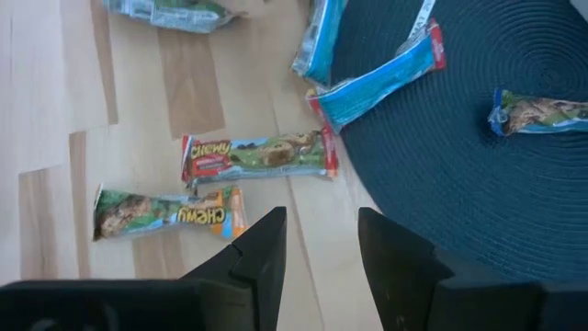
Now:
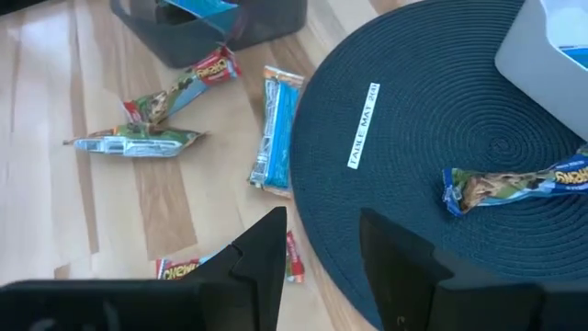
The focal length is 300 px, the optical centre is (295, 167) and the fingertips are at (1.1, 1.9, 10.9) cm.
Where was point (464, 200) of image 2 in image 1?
[509, 122]
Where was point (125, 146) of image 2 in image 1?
[153, 12]
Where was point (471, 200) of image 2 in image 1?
[517, 123]
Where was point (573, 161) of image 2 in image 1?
out of view
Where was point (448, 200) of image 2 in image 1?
[492, 122]
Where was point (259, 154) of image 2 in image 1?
[304, 42]
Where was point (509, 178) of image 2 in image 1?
[561, 105]
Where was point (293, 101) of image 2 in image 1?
out of view
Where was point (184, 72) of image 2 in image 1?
out of view
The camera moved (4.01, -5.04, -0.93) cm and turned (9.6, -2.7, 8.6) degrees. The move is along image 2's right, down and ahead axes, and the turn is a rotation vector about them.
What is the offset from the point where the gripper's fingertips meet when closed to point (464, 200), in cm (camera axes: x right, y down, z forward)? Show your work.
In image 1: (509, 122)
Lens distortion: small
Without the rotation = (509, 122) rotated by (-9.6, 2.7, -8.6) degrees = (521, 139)
Shift in y = 139 - 200 = -61 px
Pixels from centre = 139 - 167 = -28 px
Depth = (focal length × move down - pixels from centre × move ahead) / shift = (300 × (-5.04) - (-28) × (-0.93)) / (-61) = (-1512 - 26.04) / (-61) = -1538.04 / (-61) = 25.2 cm
Right of the camera = (x - centre x) × depth / focal length = (464 - 295) × 25.2 / 300 = 14.2 cm
Down from the camera = (y - centre y) × depth / focal length = (200 - 167) × 25.2 / 300 = 2.8 cm
Offset = (right, down, depth) - fingertips = (14.2, 2.8, 25.2) - (1.1, 1.9, 10.9) = (13.1, 0.9, 14.3) cm
Between the fingers? no
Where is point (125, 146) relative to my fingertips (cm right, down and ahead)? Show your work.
In image 1: (153, 12)
Lens distortion: small
Without the rotation = (153, 12) rotated by (-9.6, 2.7, -8.6) degrees = (162, 93)
Shift in y = 93 - 146 = -53 px
Pixels from centre = 93 - 167 = -74 px
Depth = (focal length × move down - pixels from centre × move ahead) / shift = (300 × (-5.04) - (-74) × (-0.93)) / (-53) = (-1512 - 68.82) / (-53) = -1580.82 / (-53) = 29.8 cm
Right of the camera ≈ -17.1 cm
Down from the camera ≈ -2.1 cm
Offset = (right, down, depth) - fingertips = (-17.1, -2.1, 29.8) - (1.1, 1.9, 10.9) = (-18.2, -4.0, 18.9) cm
Between the fingers? no
